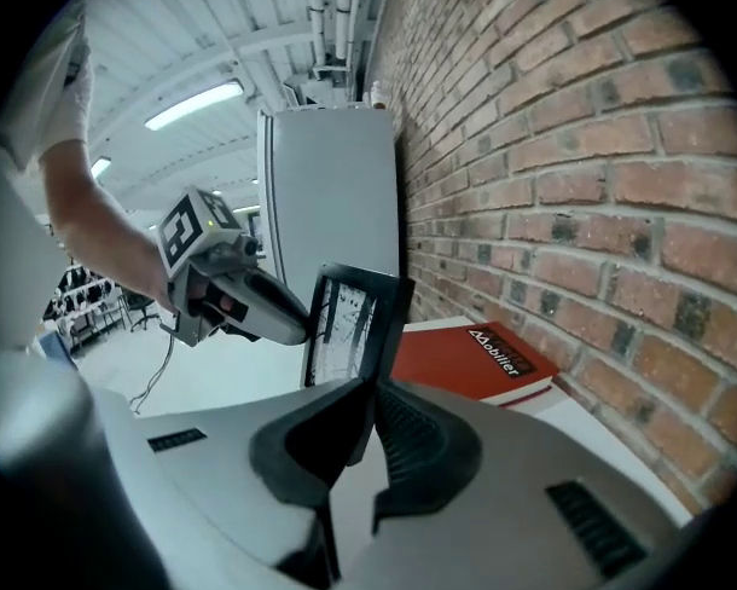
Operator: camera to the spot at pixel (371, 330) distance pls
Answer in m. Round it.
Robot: 0.12 meters.
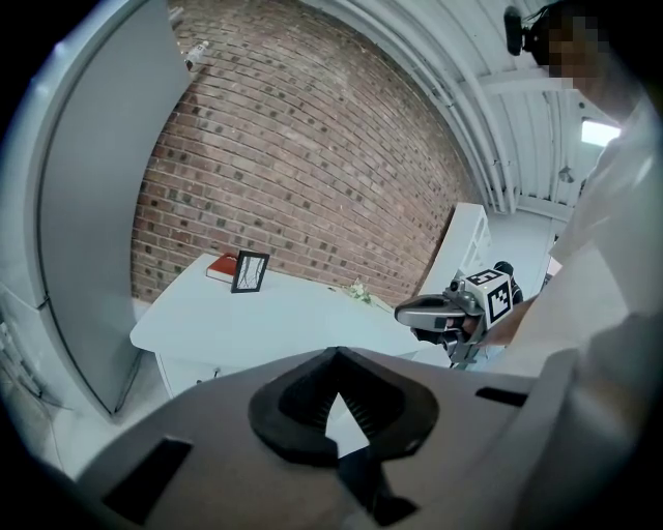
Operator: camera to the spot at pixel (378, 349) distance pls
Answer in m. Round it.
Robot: 0.55 meters.
